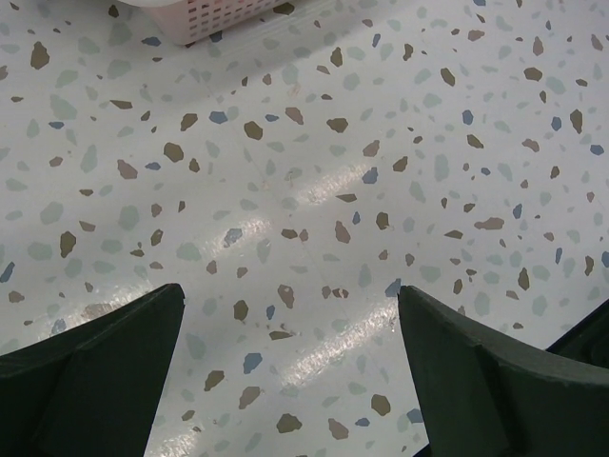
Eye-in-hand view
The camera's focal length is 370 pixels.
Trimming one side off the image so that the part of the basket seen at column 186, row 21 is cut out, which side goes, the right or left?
Left.
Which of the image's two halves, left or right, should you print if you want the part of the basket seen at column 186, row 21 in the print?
Left.
